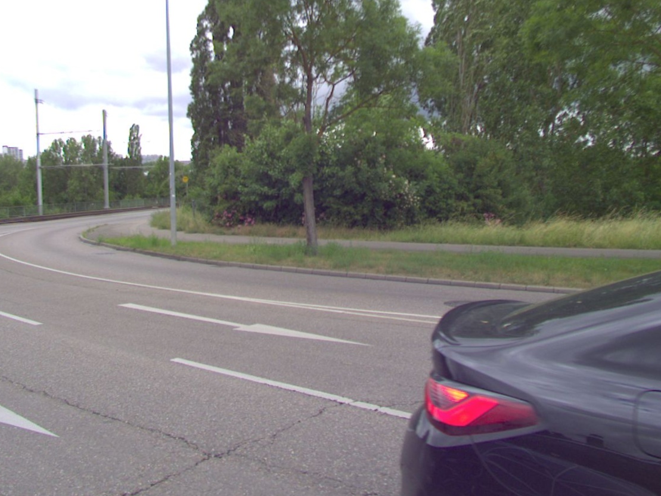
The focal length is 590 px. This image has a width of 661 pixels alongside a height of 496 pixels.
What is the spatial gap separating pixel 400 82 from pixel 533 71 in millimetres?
26768

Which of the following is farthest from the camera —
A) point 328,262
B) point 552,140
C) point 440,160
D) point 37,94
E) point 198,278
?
point 37,94

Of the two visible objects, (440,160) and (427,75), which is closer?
(427,75)

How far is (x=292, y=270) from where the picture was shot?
15.1 metres

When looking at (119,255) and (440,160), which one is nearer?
(119,255)

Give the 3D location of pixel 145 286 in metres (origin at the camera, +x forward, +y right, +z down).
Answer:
(12.55, -3.98, 0.80)

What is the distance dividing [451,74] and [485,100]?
30.2 meters

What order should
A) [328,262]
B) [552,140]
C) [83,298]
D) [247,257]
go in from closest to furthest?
[83,298] → [328,262] → [247,257] → [552,140]

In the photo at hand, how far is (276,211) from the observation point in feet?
88.7

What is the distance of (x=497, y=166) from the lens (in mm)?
27639

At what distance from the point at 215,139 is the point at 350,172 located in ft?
79.0

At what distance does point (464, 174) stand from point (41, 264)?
58.2 feet

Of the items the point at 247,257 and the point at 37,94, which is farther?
the point at 37,94

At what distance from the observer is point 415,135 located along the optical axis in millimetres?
28810

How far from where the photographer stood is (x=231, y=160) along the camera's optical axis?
93.2 ft

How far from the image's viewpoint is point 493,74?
122ft

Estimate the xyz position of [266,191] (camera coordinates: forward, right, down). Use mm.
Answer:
(24930, -2728, -2312)

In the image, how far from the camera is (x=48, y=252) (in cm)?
2181

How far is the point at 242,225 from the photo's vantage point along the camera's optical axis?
28.5m

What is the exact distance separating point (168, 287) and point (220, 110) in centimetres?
3968

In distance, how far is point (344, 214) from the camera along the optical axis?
24.7 metres

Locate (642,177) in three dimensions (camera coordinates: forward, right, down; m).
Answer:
(40.98, 20.53, -4.57)

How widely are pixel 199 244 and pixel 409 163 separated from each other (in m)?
10.3
